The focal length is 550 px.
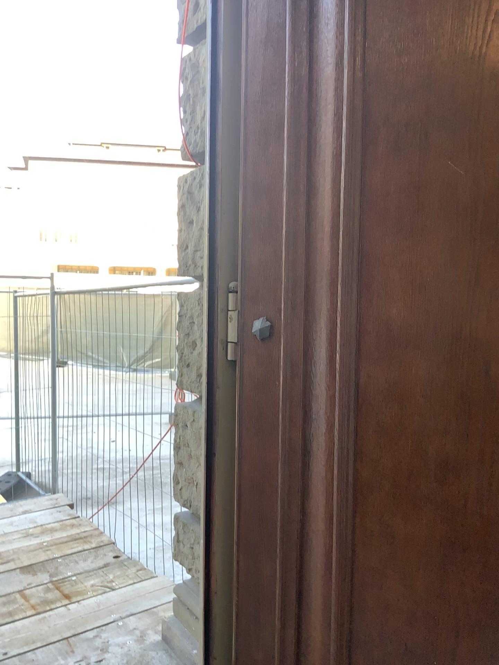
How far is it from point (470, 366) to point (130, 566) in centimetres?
270

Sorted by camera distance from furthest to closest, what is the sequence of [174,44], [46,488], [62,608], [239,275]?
1. [46,488]
2. [62,608]
3. [174,44]
4. [239,275]

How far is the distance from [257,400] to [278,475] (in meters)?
0.21

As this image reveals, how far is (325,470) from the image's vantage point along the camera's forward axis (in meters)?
1.44

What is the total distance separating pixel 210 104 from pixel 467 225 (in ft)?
2.76

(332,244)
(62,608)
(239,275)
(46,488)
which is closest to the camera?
(332,244)

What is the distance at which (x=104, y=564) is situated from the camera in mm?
3287

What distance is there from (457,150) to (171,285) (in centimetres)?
148

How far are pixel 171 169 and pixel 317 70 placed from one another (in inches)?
45.7

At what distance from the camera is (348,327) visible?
143 cm

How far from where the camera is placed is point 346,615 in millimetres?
1441

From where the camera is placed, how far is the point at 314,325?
1.47 meters

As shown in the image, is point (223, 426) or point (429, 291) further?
point (223, 426)

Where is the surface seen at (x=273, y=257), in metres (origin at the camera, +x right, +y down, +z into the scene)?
(0.07, -0.19, 1.53)

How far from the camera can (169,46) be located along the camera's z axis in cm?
244

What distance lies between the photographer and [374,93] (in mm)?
1379

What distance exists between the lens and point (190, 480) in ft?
7.89

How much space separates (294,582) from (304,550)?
0.34 feet

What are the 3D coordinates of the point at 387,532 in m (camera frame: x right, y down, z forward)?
(0.35, 0.52, 1.39)

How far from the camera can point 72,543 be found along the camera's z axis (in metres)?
3.54

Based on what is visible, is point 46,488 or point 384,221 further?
point 46,488

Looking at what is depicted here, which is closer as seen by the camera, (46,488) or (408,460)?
(408,460)

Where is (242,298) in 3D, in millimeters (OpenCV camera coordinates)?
(-19, -76, 1591)
